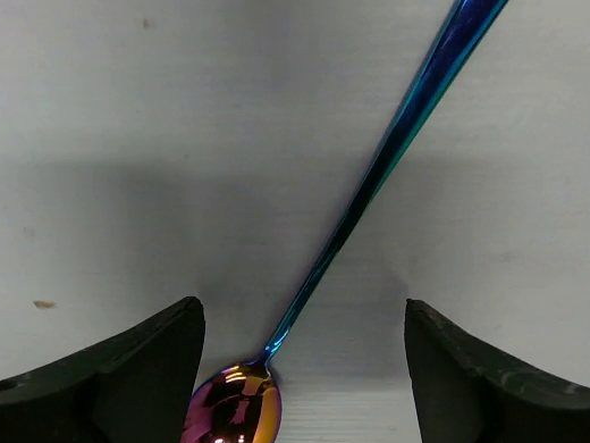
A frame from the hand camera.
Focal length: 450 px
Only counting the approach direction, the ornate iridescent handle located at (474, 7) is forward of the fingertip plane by 3 cm.
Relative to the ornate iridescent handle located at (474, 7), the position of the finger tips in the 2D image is lower.
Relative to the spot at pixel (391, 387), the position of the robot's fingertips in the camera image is higher.
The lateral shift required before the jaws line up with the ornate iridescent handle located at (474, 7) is 4 cm to the right.
